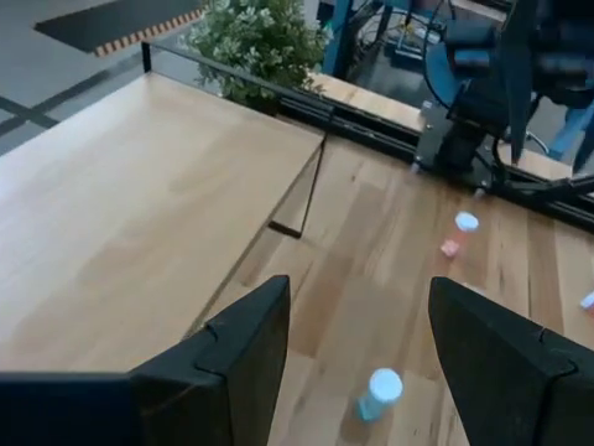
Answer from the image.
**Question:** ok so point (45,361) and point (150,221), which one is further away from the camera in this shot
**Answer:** That would be point (150,221).

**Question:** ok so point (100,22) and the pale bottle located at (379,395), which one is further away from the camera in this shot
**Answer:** That would be point (100,22).

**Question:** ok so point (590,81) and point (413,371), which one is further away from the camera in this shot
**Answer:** That would be point (413,371).

